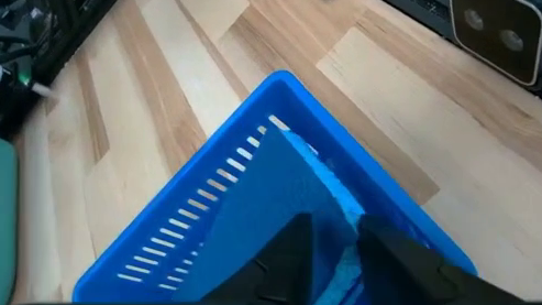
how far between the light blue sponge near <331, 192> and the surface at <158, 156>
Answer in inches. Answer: Roughly 8.1 inches.
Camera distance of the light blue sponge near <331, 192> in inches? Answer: Roughly 4.4 inches.
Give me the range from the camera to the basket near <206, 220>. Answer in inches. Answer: Roughly 7.2 inches.
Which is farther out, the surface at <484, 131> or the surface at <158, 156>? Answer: The surface at <158, 156>.
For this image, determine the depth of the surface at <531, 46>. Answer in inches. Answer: Roughly 4.5 inches.
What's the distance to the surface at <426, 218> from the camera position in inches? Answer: Roughly 3.6 inches.
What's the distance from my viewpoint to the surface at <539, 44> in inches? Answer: Roughly 4.4 inches.
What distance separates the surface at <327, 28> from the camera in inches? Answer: Roughly 9.0 inches.
